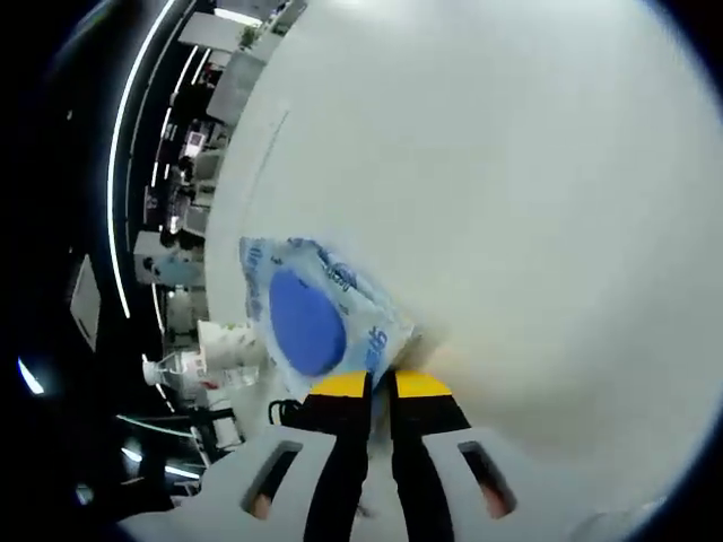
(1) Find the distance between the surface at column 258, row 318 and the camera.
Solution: Roughly 22.5 centimetres
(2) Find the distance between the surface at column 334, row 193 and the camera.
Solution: Roughly 16.6 centimetres
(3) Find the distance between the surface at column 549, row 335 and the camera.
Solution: Roughly 7.0 centimetres
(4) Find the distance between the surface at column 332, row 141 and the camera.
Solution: Roughly 17.4 centimetres
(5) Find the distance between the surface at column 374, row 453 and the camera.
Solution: Roughly 12.8 centimetres
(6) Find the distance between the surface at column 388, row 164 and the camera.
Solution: Roughly 13.1 centimetres
